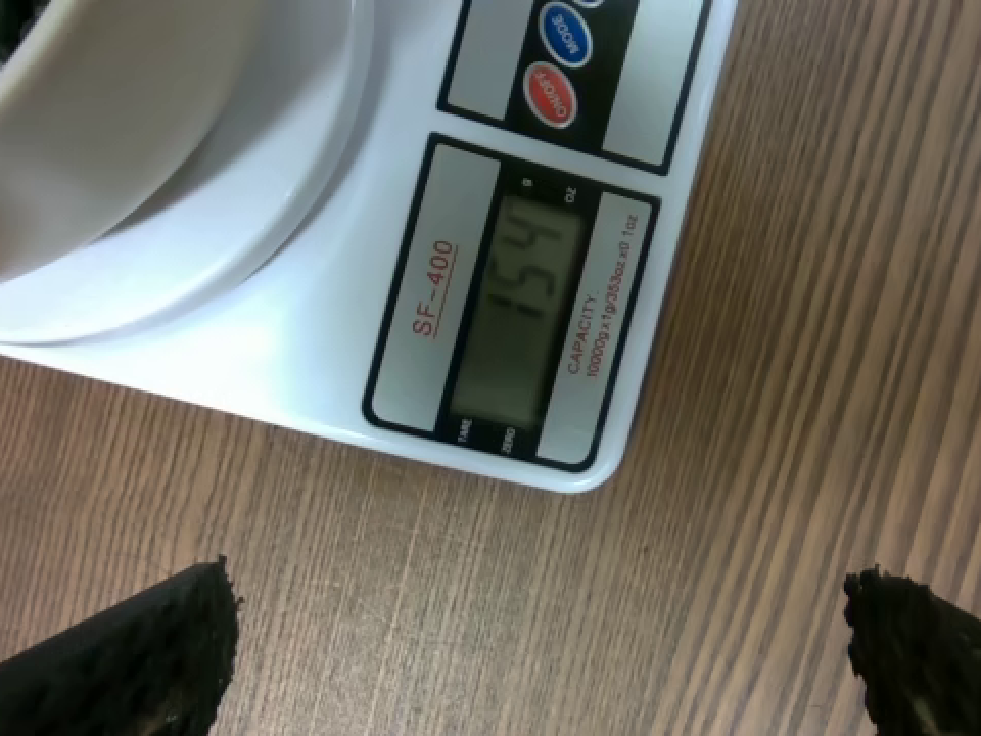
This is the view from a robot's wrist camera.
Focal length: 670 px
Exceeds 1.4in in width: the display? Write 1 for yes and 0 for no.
0
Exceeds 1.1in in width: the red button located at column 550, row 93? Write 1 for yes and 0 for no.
0
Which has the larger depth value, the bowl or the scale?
scale
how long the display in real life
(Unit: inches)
2.0
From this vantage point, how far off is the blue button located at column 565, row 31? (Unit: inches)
6.0
